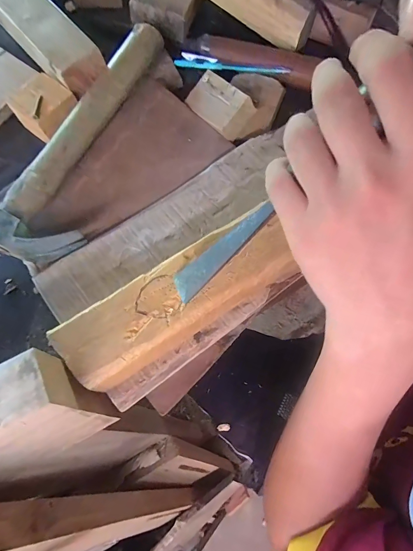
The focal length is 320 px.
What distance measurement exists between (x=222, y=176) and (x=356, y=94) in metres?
0.189

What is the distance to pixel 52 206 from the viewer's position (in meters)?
0.312

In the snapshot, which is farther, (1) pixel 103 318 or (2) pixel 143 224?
(2) pixel 143 224

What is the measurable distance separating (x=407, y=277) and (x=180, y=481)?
588 millimetres

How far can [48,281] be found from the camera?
289 millimetres

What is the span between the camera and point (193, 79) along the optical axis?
408mm

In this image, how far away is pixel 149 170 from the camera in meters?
0.348

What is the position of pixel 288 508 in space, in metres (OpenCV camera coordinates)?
(0.059, 0.170, 0.213)

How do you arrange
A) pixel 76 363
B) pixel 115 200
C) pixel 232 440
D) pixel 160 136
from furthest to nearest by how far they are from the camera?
1. pixel 232 440
2. pixel 160 136
3. pixel 115 200
4. pixel 76 363

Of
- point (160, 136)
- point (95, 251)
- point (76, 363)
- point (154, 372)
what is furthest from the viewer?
point (160, 136)

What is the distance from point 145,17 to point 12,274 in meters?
0.311

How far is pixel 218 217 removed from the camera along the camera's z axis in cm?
30.4

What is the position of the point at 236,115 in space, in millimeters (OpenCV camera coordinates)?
(32, -156, 335)

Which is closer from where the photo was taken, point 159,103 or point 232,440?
point 159,103

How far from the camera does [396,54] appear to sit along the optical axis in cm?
12.6

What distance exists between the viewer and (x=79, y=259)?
11.65 inches

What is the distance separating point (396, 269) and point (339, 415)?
0.309 ft

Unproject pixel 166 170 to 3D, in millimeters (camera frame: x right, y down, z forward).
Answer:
(-39, -105, 348)

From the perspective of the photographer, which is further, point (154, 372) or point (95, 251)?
point (95, 251)

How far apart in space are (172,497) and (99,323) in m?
0.524

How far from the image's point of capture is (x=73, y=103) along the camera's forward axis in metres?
0.361

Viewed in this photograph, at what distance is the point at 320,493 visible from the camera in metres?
0.202

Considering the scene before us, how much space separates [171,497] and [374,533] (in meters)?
0.507
